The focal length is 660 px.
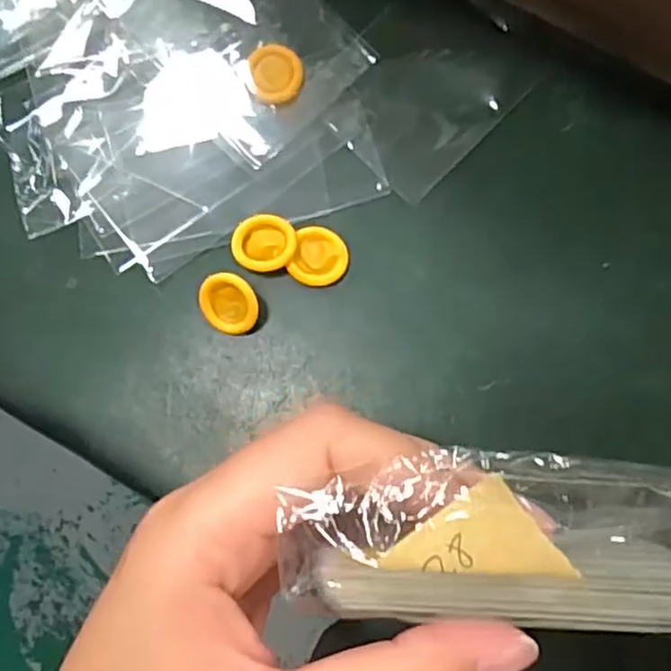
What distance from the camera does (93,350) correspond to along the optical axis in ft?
0.730

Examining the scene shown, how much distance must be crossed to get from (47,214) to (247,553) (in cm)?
14.5

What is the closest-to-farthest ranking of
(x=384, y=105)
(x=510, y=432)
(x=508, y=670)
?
1. (x=508, y=670)
2. (x=510, y=432)
3. (x=384, y=105)

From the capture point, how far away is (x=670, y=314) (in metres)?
0.205

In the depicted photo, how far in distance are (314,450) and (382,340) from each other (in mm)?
78

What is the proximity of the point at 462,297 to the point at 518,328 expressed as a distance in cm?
2.0

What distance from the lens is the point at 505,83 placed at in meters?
0.225

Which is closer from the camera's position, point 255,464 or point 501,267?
point 255,464

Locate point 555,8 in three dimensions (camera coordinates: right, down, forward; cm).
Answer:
(6.9, -10.3, 20.6)

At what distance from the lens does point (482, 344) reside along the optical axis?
0.694 ft

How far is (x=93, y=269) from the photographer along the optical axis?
227mm

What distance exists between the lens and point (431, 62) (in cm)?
22.9

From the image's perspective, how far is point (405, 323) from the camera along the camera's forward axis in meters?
0.215

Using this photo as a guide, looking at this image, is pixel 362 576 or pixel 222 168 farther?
pixel 222 168

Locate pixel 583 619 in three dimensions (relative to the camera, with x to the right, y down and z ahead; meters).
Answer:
(0.055, 0.063, 0.145)

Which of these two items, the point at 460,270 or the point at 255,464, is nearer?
the point at 255,464

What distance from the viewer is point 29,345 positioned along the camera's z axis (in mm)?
224

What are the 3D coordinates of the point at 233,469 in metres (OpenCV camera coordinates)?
(-0.022, 0.029, 0.144)

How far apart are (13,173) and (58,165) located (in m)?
0.018

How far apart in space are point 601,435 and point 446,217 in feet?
0.280

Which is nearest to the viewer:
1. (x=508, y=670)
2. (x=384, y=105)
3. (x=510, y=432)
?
(x=508, y=670)

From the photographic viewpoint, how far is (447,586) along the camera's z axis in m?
0.145

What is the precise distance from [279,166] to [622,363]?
0.428ft
